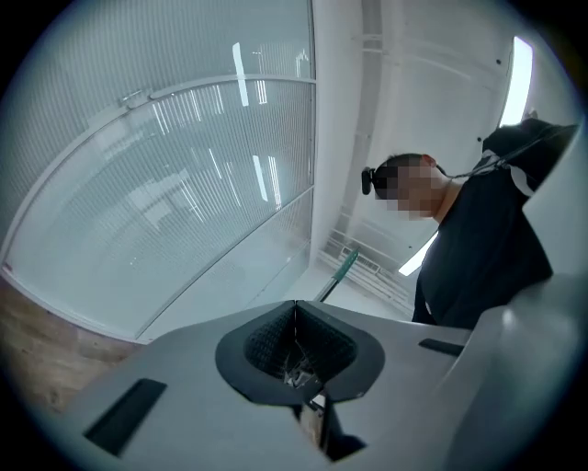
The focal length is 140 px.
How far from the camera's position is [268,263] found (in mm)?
1647

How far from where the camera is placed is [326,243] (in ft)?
11.175

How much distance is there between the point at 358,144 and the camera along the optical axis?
189.0 centimetres

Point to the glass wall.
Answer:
[185,185]

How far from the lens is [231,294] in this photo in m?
1.349

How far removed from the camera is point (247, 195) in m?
0.957

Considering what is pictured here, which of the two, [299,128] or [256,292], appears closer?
[299,128]

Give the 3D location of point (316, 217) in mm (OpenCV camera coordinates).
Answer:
(352, -270, 2116)

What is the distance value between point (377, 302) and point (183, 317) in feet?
11.864

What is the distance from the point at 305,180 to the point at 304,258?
160.5 centimetres

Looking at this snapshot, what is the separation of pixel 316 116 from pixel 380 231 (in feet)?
7.620

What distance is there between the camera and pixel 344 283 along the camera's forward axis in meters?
3.117

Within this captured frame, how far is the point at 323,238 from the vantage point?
9.831 feet

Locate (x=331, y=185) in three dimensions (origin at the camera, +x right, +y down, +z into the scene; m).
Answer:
(0.558, -0.740, 1.965)

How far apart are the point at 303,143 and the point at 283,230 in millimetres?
916

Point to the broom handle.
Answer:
(339, 275)

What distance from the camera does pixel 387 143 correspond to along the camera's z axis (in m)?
1.500

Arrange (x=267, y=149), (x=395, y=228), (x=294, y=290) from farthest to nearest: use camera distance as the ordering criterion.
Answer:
(x=294, y=290) > (x=395, y=228) > (x=267, y=149)

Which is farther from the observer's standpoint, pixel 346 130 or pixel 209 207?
pixel 346 130
